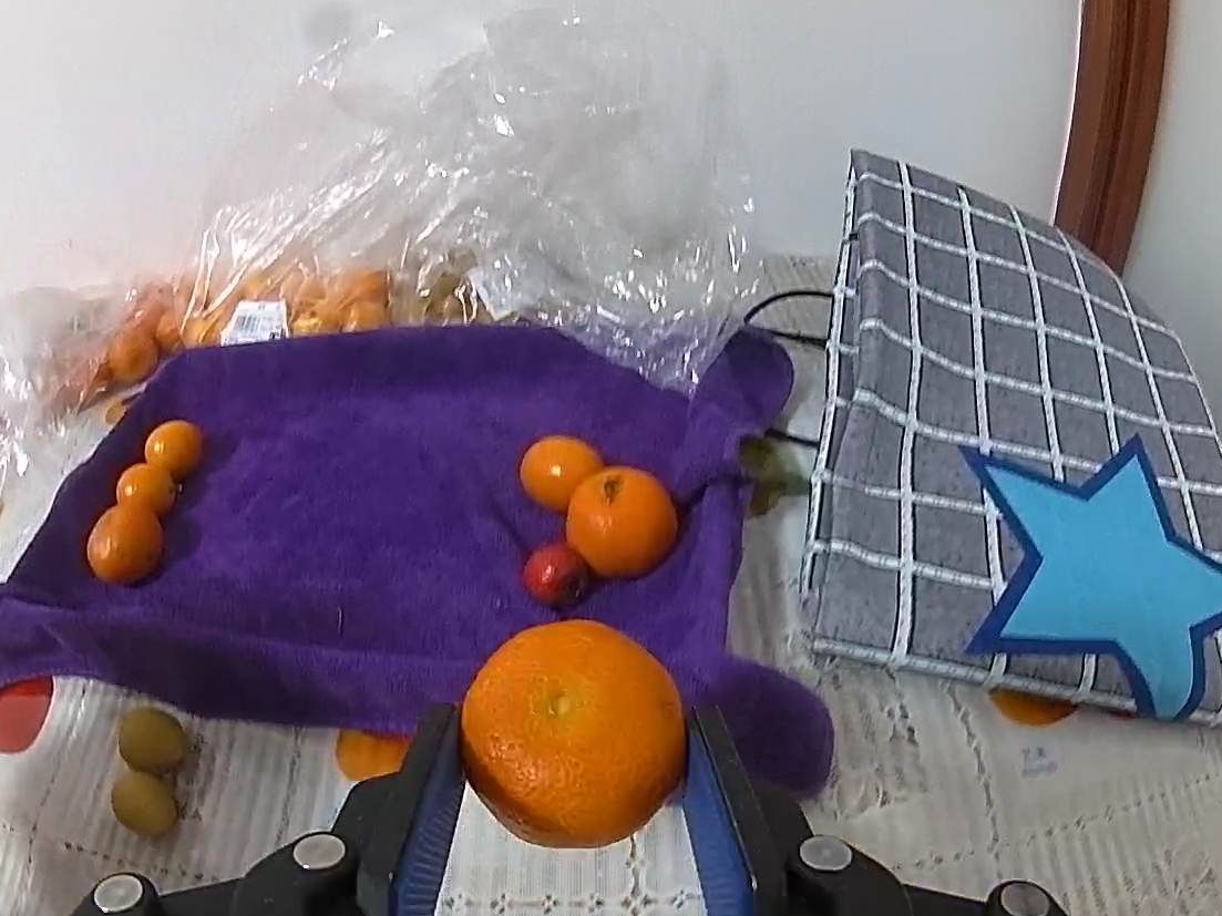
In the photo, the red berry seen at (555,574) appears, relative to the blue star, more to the left.
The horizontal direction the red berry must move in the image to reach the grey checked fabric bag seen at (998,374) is right.
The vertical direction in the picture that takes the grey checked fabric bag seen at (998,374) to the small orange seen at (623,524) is down.
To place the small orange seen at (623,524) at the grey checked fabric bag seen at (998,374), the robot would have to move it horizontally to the right in the image.
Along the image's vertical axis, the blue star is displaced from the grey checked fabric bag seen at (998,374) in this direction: down.
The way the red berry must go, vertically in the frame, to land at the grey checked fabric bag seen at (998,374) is up.
